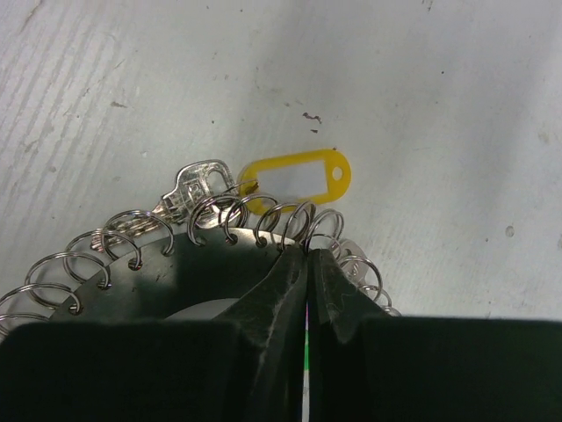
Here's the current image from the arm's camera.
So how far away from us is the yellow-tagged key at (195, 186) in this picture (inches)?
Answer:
About 5.7 in
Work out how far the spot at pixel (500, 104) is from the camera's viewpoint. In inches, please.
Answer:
About 7.5 in
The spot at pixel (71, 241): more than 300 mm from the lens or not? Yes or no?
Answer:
No
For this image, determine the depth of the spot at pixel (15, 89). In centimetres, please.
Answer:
About 12.6 cm
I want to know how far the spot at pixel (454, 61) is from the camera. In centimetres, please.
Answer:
About 17.9 cm
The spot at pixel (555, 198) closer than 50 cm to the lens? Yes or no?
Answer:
Yes
